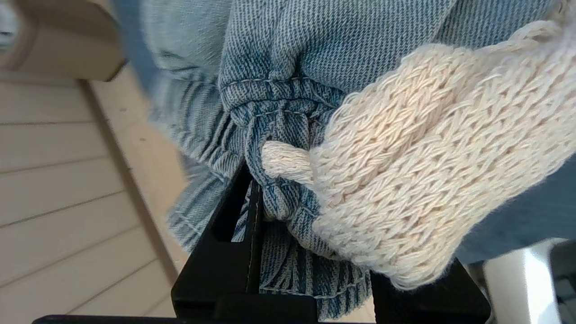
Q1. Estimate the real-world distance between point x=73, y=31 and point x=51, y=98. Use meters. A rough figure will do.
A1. 0.29 m

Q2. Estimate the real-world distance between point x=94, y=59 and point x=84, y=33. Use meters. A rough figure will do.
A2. 0.13 m

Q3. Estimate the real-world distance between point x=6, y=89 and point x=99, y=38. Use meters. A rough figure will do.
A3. 0.31 m

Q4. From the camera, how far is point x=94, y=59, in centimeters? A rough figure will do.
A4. 99 cm

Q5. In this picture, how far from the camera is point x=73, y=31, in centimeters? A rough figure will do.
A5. 85 cm

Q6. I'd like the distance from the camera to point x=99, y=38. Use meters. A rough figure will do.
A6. 0.92 m

